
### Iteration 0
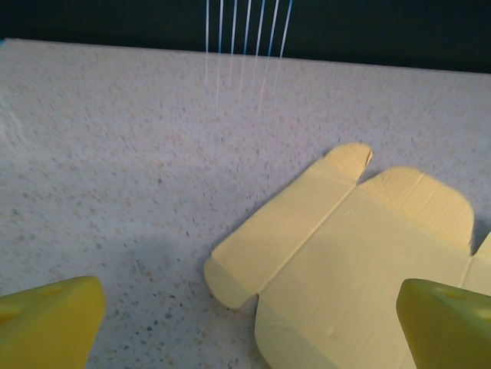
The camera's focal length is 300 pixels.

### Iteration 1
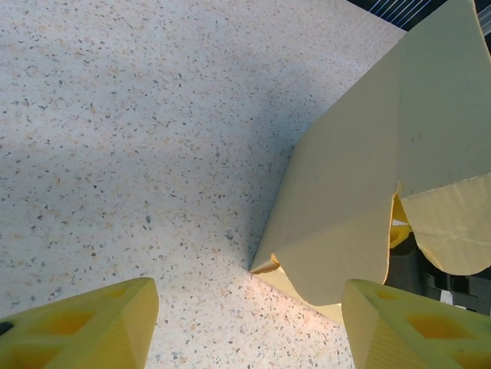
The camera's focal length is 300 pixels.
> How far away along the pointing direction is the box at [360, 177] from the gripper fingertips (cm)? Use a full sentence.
Counting only the direction the gripper points, the box at [360, 177] is ahead of the jaw tips by 7.2 centimeters.
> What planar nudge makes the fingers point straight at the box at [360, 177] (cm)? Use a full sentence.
The gripper is lined up with the box at [360, 177] once it moves 5.7 centimeters to the right and 0.6 centimeters up.
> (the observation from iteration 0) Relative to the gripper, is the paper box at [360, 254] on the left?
No.

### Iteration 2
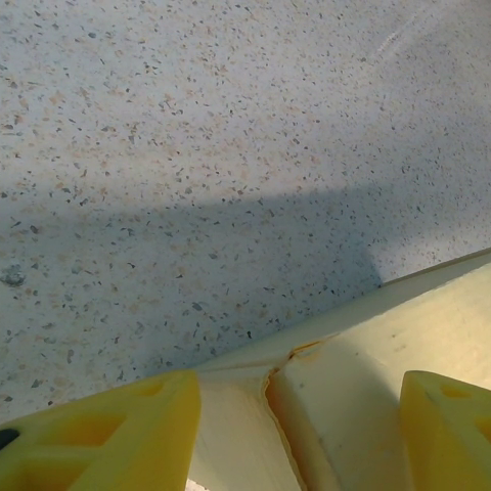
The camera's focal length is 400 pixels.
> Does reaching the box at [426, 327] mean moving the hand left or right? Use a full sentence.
In the photo, the box at [426, 327] is found to the right of the gripper.

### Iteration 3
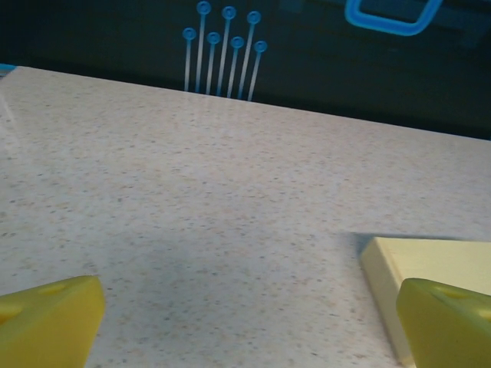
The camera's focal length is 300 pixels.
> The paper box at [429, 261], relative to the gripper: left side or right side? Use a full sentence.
Relative to the gripper, the paper box at [429, 261] is on the right.
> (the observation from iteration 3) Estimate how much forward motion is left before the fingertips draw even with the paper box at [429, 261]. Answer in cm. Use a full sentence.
The approach-axis offset between the TCP and the paper box at [429, 261] is 15.5 centimeters.
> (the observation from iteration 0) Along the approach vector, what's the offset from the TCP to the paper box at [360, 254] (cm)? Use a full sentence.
Depth-wise, along the approach, the paper box at [360, 254] lies in front of the fingers by 10.7 centimeters.
